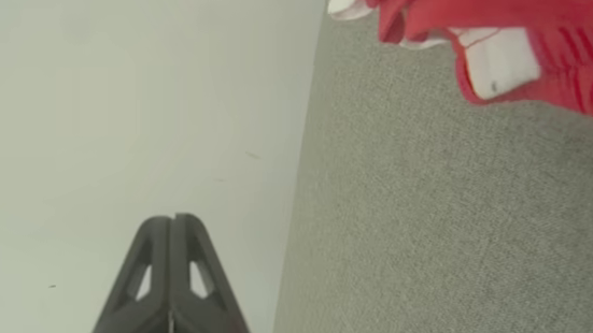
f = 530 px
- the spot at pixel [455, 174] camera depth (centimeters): 25.5
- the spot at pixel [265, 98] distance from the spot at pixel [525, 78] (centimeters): 46.5
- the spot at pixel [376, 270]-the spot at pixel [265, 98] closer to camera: spot at pixel [376, 270]
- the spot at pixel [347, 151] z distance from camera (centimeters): 39.1
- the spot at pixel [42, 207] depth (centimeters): 58.1
